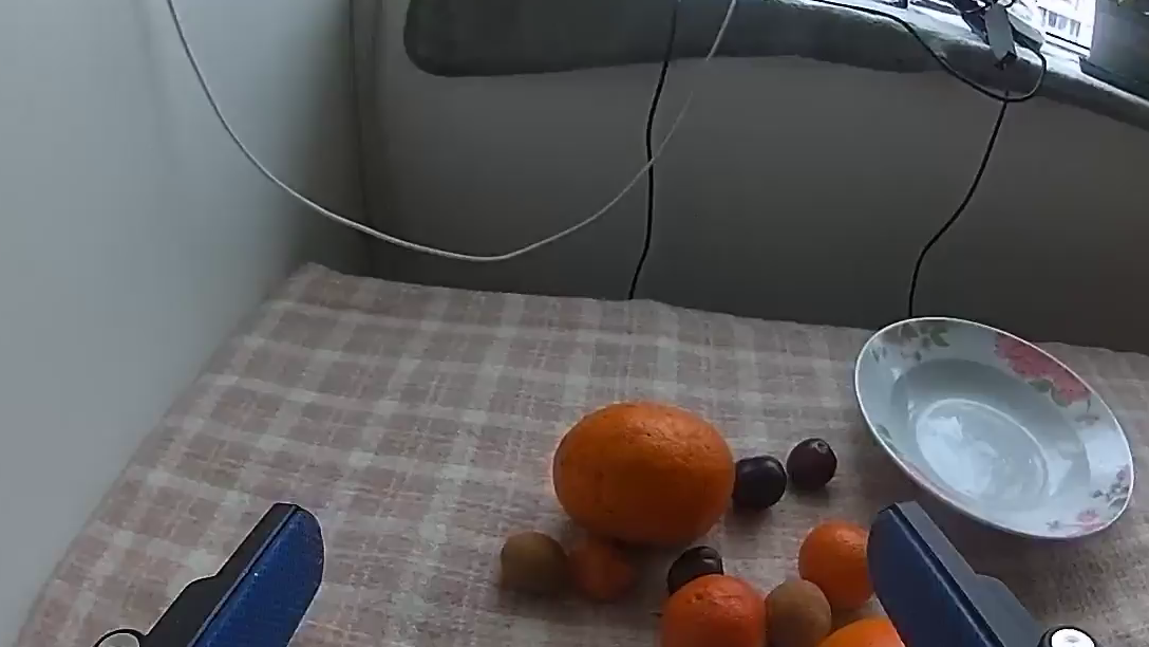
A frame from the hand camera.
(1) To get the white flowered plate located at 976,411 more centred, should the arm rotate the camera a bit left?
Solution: no
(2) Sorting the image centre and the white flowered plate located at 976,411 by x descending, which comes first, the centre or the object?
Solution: the object
